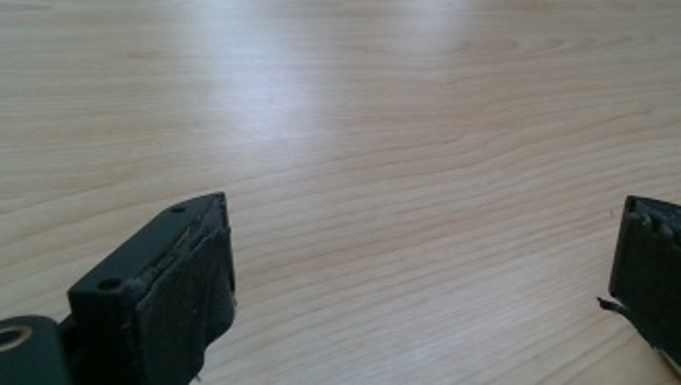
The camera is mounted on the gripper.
Please tell me the depth of the spot at (103,15) as seen from the camera. A rough figure will do. 26 centimetres.
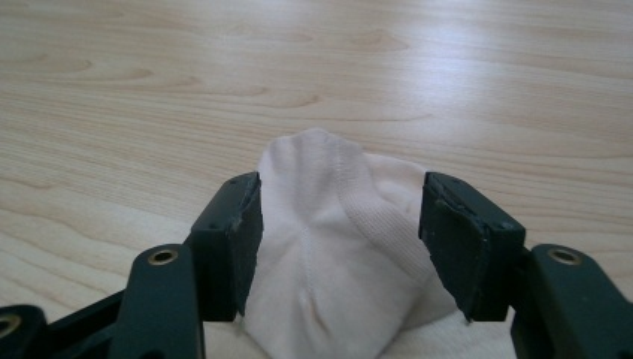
Please tell me the depth of the spot at (72,214) as seen from the camera. A rough figure will do. 16 centimetres.
